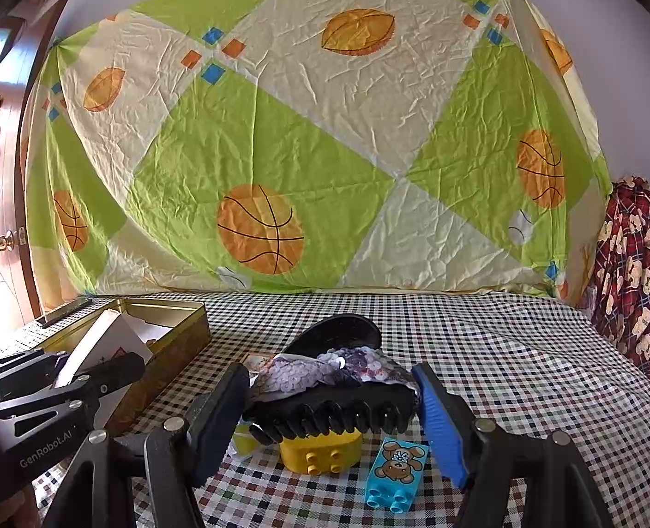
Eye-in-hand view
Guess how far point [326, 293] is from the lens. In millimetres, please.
513mm
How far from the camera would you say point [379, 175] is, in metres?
0.448m
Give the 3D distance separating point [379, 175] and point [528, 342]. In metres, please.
0.347m
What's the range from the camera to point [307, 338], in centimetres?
12.0cm
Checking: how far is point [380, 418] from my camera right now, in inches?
3.7in
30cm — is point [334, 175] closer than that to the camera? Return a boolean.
false
